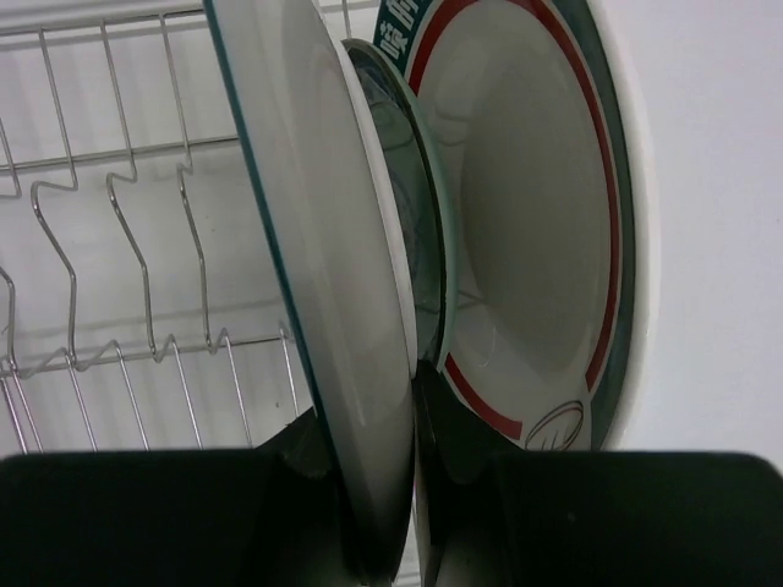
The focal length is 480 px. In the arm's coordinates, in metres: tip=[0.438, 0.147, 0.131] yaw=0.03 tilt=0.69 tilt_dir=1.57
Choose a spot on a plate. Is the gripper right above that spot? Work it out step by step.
Plate: at (509, 78)
Where the gripper would land: (391, 369)
Gap right in the picture ≈ 0.037 m
Gap up in the picture ≈ 0.087 m
Picture right, in the arm's axes = (cos(yaw), sin(yaw)) = (cos(0.03), sin(0.03)) = (1.000, 0.030)
Picture up, in the arm's axes = (-sin(yaw), cos(yaw)) = (-0.030, 1.000)
Move = gap right × picture right + gap up × picture up = 0.037 × (1.000, 0.030) + 0.087 × (-0.030, 1.000) = (0.034, 0.088) m
New position = tip + move = (0.438, 0.147) + (0.034, 0.088) = (0.472, 0.235) m
Distance to move = √(0.034² + 0.088²) = 0.094 m
Lined up (within 0.02 m)? 0.094 ≥ 0.02, so no
